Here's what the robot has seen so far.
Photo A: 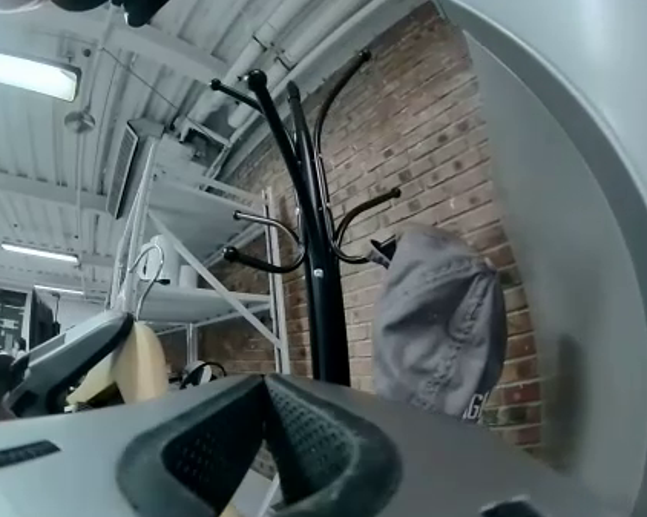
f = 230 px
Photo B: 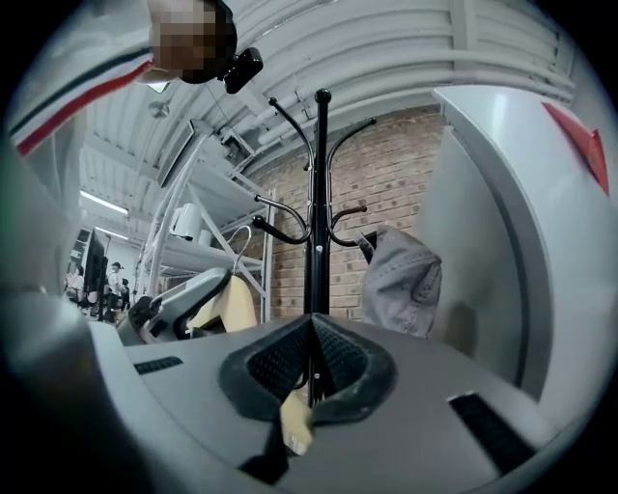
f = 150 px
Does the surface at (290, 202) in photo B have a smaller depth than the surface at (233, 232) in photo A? Yes
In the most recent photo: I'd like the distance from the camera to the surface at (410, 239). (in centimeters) 18.6cm
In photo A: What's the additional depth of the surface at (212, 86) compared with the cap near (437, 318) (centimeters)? 13.6cm
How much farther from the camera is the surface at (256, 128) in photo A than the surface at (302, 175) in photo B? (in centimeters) 35.9cm
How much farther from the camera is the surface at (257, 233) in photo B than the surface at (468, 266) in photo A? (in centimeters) 96.8cm
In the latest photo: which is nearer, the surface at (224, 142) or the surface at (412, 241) The surface at (412, 241)
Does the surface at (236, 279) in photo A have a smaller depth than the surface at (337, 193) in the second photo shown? No
